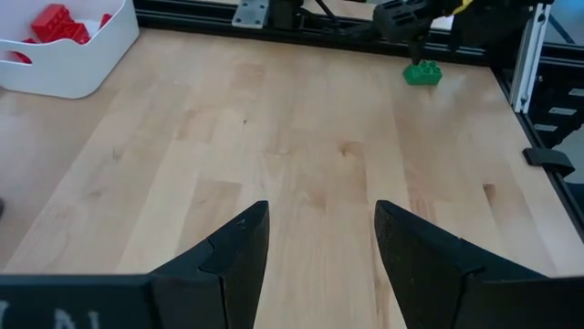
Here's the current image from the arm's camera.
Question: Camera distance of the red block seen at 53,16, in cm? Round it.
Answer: 42 centimeters

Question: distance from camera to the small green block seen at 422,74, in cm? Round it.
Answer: 44 centimeters

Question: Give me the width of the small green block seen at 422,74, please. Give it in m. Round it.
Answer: 0.04 meters

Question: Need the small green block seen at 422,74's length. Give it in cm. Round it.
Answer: 5 centimeters

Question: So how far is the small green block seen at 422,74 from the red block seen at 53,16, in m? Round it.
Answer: 0.54 meters

